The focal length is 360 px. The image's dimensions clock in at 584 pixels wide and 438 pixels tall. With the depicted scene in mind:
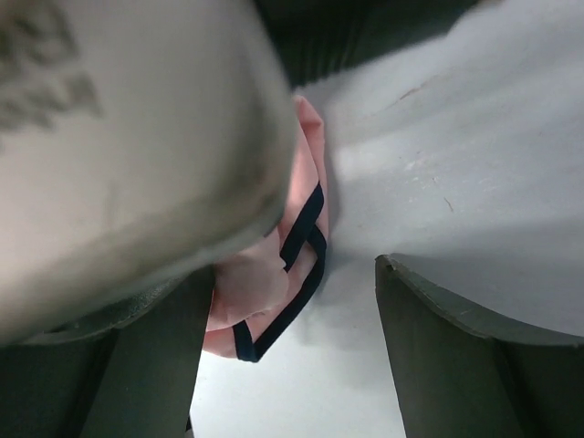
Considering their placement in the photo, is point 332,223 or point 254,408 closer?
point 332,223

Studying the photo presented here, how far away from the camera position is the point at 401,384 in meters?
0.113

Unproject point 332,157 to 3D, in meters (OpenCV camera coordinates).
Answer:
(0.017, -0.030, 0.165)

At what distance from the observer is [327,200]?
0.168 meters

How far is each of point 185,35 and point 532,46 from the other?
4.64 inches

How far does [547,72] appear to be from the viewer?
0.108 meters

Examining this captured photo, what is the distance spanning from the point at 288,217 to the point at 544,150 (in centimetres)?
9.7

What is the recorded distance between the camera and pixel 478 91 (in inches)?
4.77

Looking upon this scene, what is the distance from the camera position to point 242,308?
0.145 metres

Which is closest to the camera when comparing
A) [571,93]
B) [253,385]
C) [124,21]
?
[124,21]

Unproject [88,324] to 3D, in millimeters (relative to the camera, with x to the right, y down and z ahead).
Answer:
(-46, 23, 78)

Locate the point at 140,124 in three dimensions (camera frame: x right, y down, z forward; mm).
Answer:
(-16, -10, 36)

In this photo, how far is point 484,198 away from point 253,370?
16.6cm

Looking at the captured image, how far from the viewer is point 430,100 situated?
0.132 metres

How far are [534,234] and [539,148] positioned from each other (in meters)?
0.027

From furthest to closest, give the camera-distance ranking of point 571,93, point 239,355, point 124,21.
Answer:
1. point 239,355
2. point 571,93
3. point 124,21

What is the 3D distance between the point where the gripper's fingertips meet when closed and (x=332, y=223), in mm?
31

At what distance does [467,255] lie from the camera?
0.129 metres

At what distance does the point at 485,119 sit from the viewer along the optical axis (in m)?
0.121

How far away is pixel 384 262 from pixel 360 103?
0.068m

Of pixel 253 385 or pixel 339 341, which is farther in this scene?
pixel 253 385

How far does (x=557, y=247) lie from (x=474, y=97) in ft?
0.185

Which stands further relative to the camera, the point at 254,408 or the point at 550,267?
the point at 254,408

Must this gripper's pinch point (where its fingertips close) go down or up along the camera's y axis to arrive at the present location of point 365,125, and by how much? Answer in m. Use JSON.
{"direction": "up", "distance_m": 0.058}

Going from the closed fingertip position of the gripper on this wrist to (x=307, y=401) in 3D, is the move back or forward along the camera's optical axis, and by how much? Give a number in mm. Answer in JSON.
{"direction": "forward", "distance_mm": 41}

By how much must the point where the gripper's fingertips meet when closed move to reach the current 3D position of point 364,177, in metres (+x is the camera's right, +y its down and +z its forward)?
(0.031, -0.036, 0.006)

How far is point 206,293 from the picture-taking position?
137 mm
